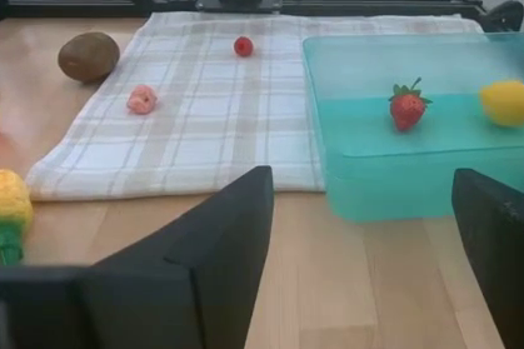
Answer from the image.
(1) In a straight line, how far is the strawberry at (407, 106) from the fingertips in mm?
Solution: 279
(2) Camera view: the small red cherry at (243, 44) left or right of the gripper?
Solution: left
(3) Exercise: find the lateral displacement from the fingertips to the teal tupperware. (in mm)
Solution: 32 right
(4) Robot, how far forward along the tool axis is the teal tupperware from your fingertips in mm?
Solution: 138
(5) What is the forward (approach-axis) distance from the jaw tips to the small red cherry at (243, 44) in mm?
Solution: 405
